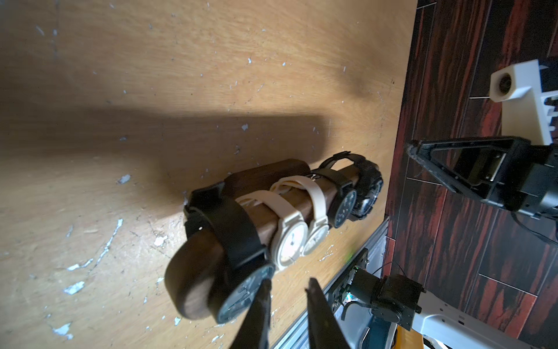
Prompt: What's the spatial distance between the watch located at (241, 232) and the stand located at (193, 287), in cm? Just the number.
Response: 3.1

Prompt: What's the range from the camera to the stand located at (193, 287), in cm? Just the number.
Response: 9.1

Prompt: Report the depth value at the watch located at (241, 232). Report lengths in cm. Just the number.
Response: 10.6

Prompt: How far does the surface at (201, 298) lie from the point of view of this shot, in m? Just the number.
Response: 0.096

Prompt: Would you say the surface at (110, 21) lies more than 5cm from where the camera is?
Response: Yes

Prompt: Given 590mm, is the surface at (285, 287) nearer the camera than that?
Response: Yes

